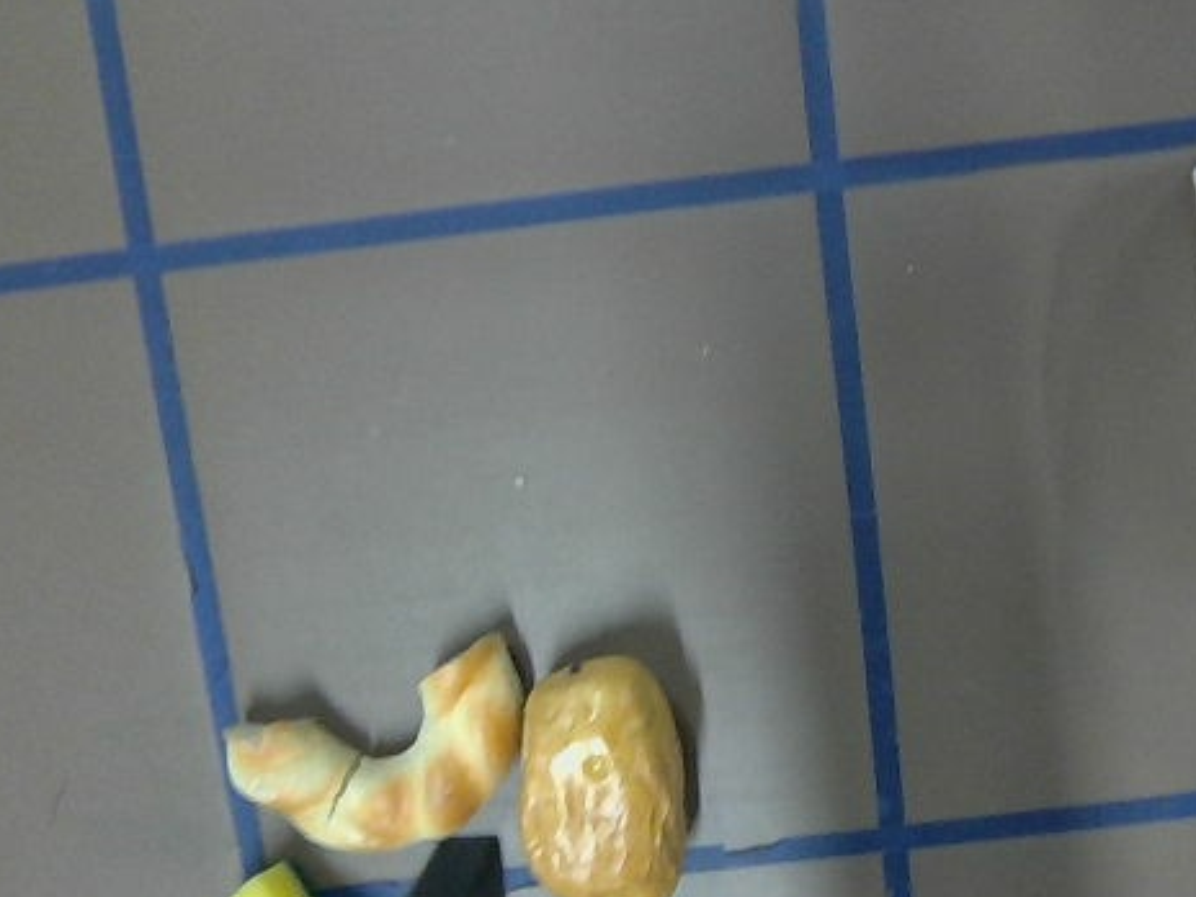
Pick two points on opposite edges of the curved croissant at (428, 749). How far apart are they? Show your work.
Physical size ≈ 8.8 cm
Edges: (271, 806), (518, 717)
Size in pixels = sqrt((518 - 271)^2 + (806 - 717)^2) = 263 px
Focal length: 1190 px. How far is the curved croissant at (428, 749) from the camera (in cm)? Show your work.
Depth = focal length * physical size / size in pixels = 1190 * 8.8 / 263 = 39.8 cm
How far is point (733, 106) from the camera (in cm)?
40.2
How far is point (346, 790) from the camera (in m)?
0.406
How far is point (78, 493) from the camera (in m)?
0.417
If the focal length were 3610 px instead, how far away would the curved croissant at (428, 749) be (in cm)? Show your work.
Depth = focal length * physical size / size in pixels = 3610 * 8.8 / 263 = 120.8 cm
